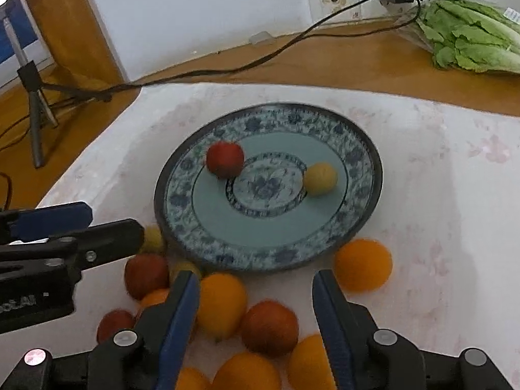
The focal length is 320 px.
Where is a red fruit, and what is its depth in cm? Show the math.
Pixel: (225, 159)
Endpoints: (204, 158), (244, 162)
Size in pixels = √((244 − 204)² + (162 − 158)²) = 40 px
True size ≈ 3.2 cm
Depth = focal length × true size / size in pixels = 320 × 3.2 / 40 = 25.6 cm
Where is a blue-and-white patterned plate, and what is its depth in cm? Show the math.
Pixel: (205, 235)
Endpoints: (154, 209), (382, 166)
Size in pixels = √((382 − 154)² + (209 − 166)²) = 232 px
True size ≈ 17.2 cm
Depth = focal length × true size / size in pixels = 320 × 17.2 / 232 = 23.7 cm
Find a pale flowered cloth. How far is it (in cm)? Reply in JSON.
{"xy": [512, 262], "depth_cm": 16.0}
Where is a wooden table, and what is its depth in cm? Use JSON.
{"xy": [308, 58], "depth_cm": 40.0}
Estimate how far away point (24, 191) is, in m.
0.341
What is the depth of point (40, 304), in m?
0.082
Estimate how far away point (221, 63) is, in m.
0.444
